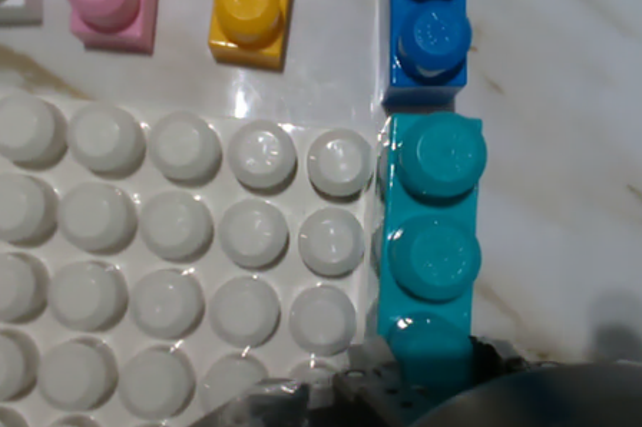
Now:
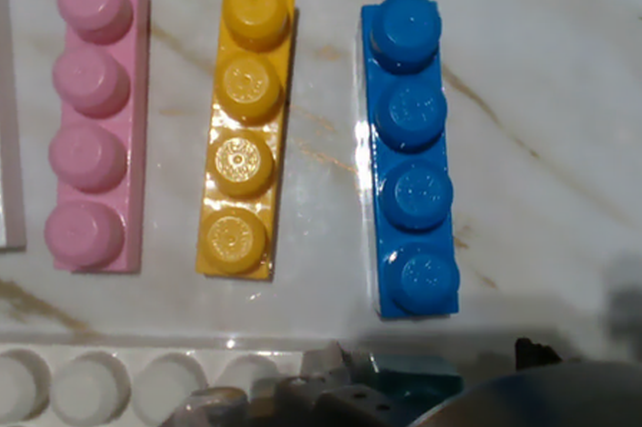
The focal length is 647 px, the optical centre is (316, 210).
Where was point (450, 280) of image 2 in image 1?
[461, 34]
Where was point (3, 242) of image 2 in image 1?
[21, 3]
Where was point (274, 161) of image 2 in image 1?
out of view
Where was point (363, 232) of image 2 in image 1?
[374, 29]
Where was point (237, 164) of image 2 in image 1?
out of view
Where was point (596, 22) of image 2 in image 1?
out of view
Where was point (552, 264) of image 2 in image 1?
[558, 70]
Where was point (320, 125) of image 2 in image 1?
out of view
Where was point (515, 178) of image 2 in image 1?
out of view
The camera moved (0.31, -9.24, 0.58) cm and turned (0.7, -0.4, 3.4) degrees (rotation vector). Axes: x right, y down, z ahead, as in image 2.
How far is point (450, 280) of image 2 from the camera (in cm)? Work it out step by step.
In image 1: (461, 34)
Lens distortion: small
With the camera's turn undone = (461, 34) rotated by (-0.7, 0.4, -3.4) degrees = (455, 34)
Shift in y = 34 - 280 = -246 px
Pixels from centre = 34 - 210 = -176 px
Depth = (focal length · move down - pixels from centre · move ahead) / shift = (647 · (-9.24) - (-176) · 0.58) / (-246) = (-5978.28 - (-102.08)) / (-246) = -5876.2 / (-246) = 23.9 cm
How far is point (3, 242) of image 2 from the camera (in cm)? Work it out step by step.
In image 1: (21, 3)
Lens distortion: small
With the camera's turn undone = (21, 3) rotated by (-0.7, 0.4, -3.4) degrees = (16, 30)
Shift in y = 30 - 242 = -212 px
Pixels from centre = 30 - 210 = -180 px
Depth = (focal length · move down - pixels from centre · move ahead) / shift = (647 · (-9.24) - (-180) · 0.58) / (-212) = (-5978.28 - (-104.4)) / (-212) = -5873.88 / (-212) = 27.7 cm
